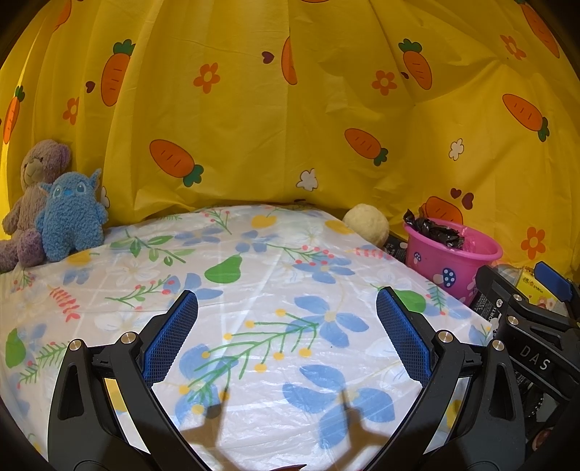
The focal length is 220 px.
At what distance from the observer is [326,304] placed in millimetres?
292

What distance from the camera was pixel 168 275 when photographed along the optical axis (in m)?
0.320

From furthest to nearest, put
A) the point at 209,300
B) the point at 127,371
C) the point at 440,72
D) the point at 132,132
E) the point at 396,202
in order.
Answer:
1. the point at 396,202
2. the point at 440,72
3. the point at 132,132
4. the point at 209,300
5. the point at 127,371

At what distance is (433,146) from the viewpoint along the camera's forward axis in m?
0.548

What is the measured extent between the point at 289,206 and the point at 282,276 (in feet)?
1.042

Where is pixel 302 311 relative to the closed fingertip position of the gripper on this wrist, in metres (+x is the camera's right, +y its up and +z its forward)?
(0.020, -0.071, 0.146)

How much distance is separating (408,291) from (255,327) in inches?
9.83

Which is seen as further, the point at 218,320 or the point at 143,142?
the point at 143,142

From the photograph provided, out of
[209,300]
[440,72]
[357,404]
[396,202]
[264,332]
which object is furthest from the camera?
[396,202]

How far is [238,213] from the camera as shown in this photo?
0.550 metres

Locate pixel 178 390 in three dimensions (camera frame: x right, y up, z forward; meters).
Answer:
(-0.102, -0.150, 0.149)

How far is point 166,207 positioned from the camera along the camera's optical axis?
502mm

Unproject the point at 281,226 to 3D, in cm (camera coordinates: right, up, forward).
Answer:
(-1.2, 1.1, 50.9)

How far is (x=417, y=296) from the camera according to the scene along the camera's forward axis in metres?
0.303

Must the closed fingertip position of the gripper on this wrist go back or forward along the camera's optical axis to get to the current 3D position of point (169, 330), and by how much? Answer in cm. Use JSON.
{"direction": "back", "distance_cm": 5.7}

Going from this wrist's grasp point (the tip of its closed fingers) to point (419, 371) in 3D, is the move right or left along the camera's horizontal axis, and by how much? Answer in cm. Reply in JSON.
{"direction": "right", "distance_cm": 4.9}

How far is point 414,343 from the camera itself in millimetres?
66

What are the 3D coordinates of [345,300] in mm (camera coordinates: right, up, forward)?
(84, -100, 299)

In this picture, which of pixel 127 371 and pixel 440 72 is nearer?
pixel 127 371

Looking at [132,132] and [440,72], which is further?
[440,72]

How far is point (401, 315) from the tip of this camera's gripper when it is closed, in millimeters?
70

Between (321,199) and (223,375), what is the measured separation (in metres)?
0.521

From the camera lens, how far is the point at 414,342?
0.067 metres

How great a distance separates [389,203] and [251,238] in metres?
0.523

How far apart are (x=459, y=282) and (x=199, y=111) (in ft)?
2.210

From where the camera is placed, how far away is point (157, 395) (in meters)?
0.136

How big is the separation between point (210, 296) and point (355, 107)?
63.2 centimetres
